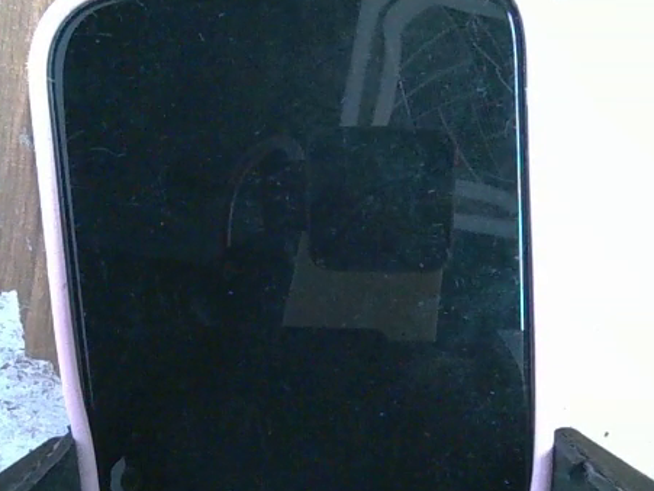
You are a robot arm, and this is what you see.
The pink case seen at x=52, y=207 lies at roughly 0.089 m from the camera.
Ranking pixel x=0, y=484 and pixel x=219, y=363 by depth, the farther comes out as pixel x=219, y=363.
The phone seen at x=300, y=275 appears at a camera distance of 0.089 m.
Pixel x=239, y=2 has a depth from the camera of 0.086 m.
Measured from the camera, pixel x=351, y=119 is 0.087 m away.
